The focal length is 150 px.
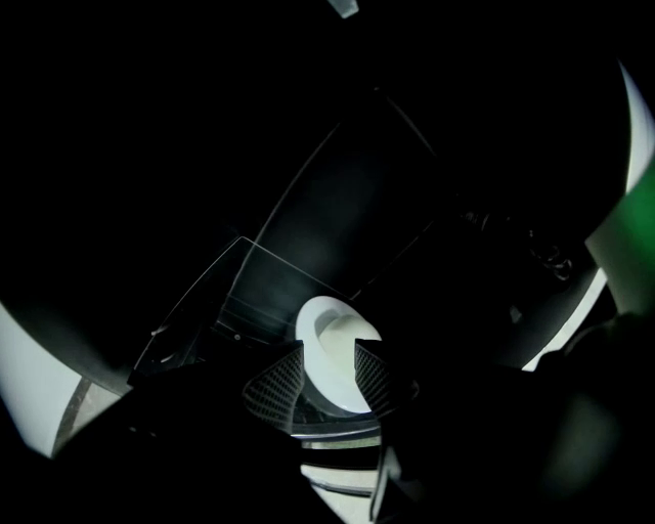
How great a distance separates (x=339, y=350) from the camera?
0.14 metres

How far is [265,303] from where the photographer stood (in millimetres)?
388

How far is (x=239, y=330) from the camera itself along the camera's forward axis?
1.434 feet

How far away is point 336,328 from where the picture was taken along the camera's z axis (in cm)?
16.0

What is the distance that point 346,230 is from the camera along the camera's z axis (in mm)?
309

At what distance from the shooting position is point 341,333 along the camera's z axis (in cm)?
15.4

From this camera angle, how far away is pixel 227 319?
0.41m

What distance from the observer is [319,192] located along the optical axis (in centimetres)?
26.5
